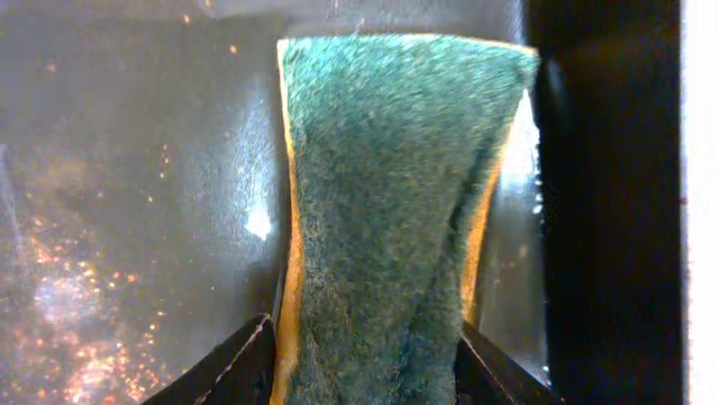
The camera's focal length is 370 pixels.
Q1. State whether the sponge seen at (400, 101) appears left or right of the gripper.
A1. Right

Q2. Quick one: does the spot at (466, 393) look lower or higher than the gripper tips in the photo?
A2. Lower

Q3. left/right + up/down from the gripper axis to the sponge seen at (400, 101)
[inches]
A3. Right 0.4 inches, then up 2.2 inches

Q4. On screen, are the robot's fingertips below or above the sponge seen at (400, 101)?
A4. Below

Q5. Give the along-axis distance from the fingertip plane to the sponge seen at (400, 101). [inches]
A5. 0.6 inches

